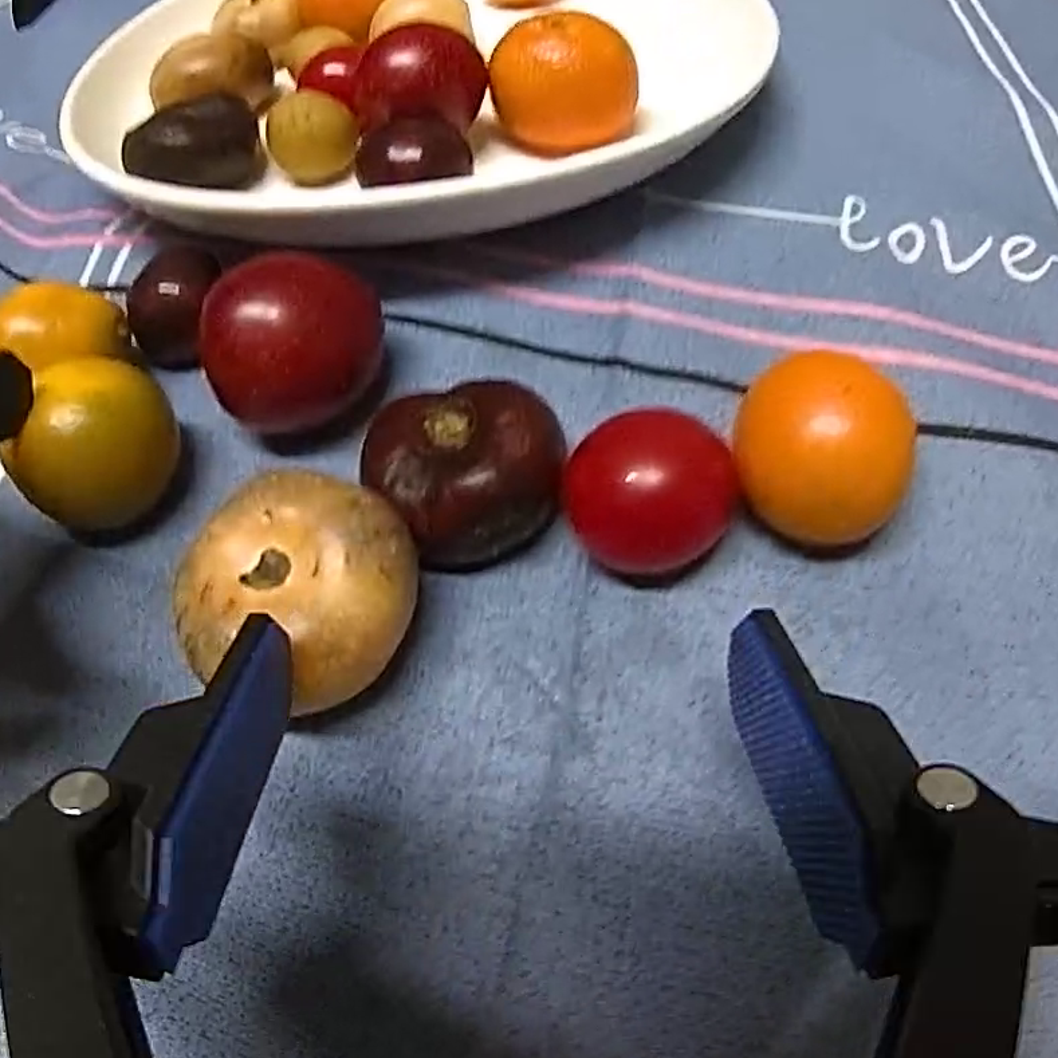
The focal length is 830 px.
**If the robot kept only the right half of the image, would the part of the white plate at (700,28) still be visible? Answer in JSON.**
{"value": "yes"}

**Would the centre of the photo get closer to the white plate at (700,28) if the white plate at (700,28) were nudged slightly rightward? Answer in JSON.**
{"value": "no"}

